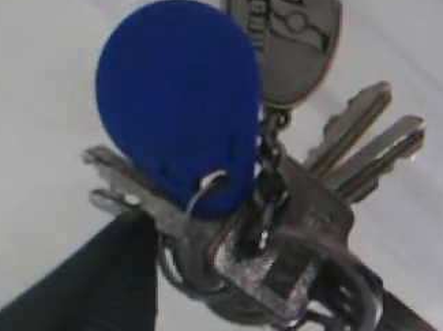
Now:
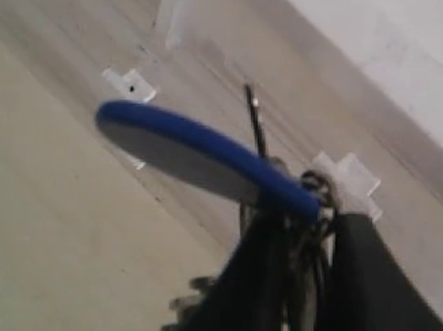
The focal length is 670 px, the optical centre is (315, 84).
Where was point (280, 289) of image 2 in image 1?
on the gripper
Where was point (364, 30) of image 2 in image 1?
out of view
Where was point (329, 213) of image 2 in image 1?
on the gripper
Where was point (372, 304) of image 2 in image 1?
on the gripper
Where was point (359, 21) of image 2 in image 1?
out of view
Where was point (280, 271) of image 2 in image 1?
on the gripper
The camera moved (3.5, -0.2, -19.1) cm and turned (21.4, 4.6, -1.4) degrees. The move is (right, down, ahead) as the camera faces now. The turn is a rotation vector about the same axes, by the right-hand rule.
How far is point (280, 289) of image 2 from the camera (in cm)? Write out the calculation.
Same point in image 1: it moves with the camera, so can't triangulate
Estimated depth ≈ 9.3 cm
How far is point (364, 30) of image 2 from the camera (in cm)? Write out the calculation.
Same point in image 1: out of view, so can't triangulate
Estimated depth ≈ 18.1 cm
